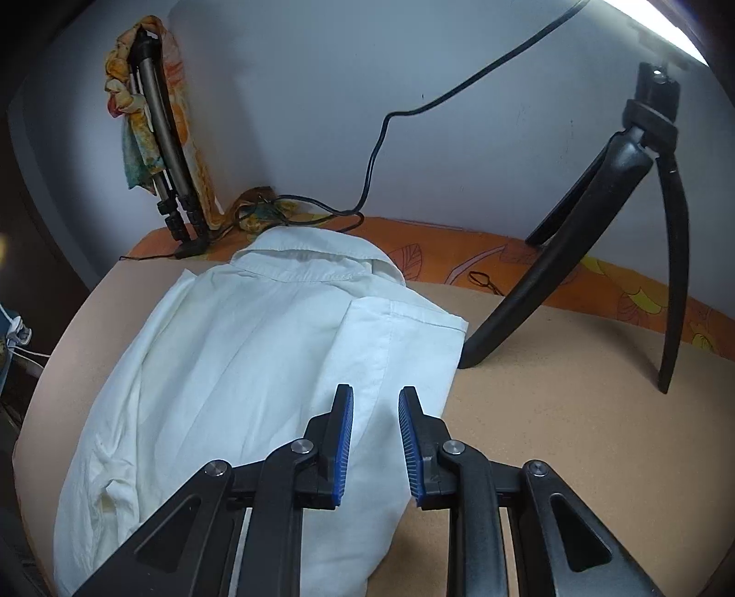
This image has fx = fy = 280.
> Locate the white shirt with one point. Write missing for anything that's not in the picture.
x=239, y=368
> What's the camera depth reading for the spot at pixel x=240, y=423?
around 13.3 cm
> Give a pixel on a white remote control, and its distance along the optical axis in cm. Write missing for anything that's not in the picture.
missing
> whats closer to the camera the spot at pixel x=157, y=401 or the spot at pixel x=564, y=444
the spot at pixel x=564, y=444
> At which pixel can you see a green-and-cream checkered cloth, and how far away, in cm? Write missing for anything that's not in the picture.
missing
